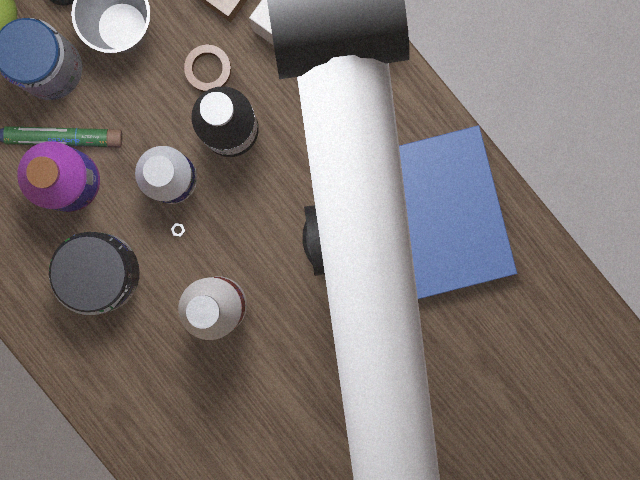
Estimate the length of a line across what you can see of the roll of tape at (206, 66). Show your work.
True size ≈ 4.7 cm
Opposite edges: (185, 73), (228, 60)
Apparent size = sqrt((228 - 185)^2 + (73 - 60)^2) = 45 px
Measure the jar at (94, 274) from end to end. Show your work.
True size ≈ 8.1 cm
Opposite edges: (94, 232), (94, 314)
Apparent size = 314 - 232 = 82 px
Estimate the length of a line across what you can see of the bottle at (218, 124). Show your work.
True size ≈ 5.9 cm
Opposite edges: (198, 135), (252, 108)
Apparent size = sqrt((252 - 198)^2 + (135 - 108)^2) = 60 px
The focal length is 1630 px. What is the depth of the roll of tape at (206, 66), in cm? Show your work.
Depth = focal length * true size / apparent size = 1630 * 4.7 / 45 = 170.2 cm
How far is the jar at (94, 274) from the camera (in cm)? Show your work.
Depth = focal length * true size / apparent size = 1630 * 8.1 / 82 = 161.0 cm
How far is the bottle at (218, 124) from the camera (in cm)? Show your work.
Depth = focal length * true size / apparent size = 1630 * 5.9 / 60 = 160.3 cm
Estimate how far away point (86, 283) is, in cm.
162.0
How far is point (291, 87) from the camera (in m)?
1.717
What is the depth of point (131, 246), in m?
1.715
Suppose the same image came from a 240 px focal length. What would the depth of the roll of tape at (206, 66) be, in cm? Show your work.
Depth = focal length * true size / apparent size = 240 * 4.7 / 45 = 25.1 cm
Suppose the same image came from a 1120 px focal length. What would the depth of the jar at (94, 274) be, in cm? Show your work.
Depth = focal length * true size / apparent size = 1120 * 8.1 / 82 = 110.6 cm
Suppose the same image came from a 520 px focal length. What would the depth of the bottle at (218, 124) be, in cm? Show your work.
Depth = focal length * true size / apparent size = 520 * 5.9 / 60 = 51.1 cm
